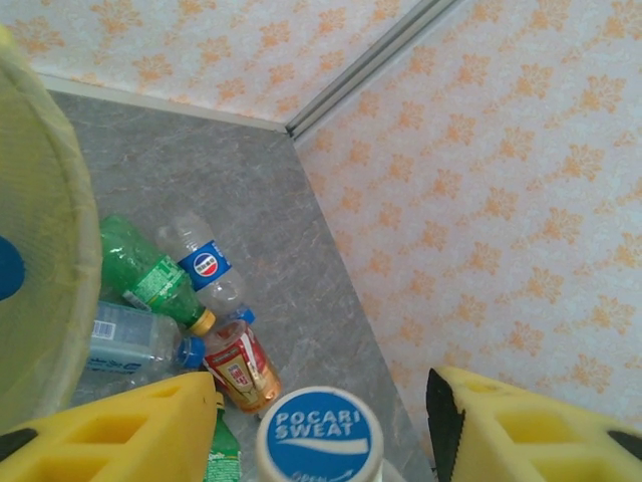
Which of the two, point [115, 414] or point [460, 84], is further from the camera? Point [460, 84]
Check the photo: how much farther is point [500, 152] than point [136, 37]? 12.1cm
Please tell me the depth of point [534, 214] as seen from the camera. 60.6cm
